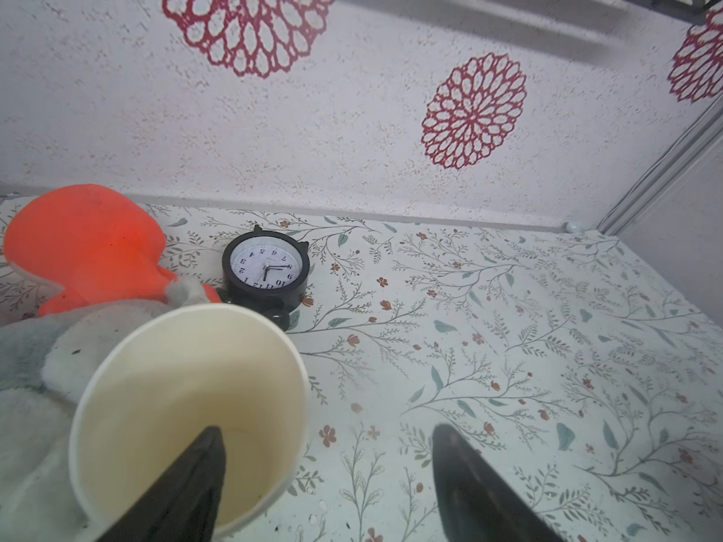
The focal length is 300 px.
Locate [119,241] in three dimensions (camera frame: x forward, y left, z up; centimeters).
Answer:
(26.2, 22.4, 2.5)

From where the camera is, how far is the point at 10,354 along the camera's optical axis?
158 millimetres

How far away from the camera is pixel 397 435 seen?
295mm

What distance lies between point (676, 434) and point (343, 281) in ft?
1.369

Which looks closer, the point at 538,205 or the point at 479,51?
the point at 479,51

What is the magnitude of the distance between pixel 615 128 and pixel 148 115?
75.4cm

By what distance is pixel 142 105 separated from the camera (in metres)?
0.371

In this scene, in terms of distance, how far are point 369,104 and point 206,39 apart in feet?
0.721

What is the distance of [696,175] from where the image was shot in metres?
0.630

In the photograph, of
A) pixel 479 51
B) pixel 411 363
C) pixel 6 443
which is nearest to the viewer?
pixel 6 443

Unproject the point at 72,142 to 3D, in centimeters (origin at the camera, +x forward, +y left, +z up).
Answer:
(37.9, 39.3, 16.5)

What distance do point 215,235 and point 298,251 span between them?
0.427 feet

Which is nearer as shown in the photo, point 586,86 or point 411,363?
point 411,363

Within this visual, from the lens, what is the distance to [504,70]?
1.500ft

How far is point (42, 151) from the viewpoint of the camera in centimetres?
37.6

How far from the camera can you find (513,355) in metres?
0.397

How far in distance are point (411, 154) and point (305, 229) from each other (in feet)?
0.707

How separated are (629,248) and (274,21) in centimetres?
76.4

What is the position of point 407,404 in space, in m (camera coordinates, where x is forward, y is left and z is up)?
(0.318, -0.046, -0.129)

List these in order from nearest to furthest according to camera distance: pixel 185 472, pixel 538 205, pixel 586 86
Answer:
pixel 185 472
pixel 586 86
pixel 538 205

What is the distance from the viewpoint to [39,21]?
0.973ft

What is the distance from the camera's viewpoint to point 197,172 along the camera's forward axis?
1.465ft

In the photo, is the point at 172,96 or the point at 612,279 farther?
the point at 612,279
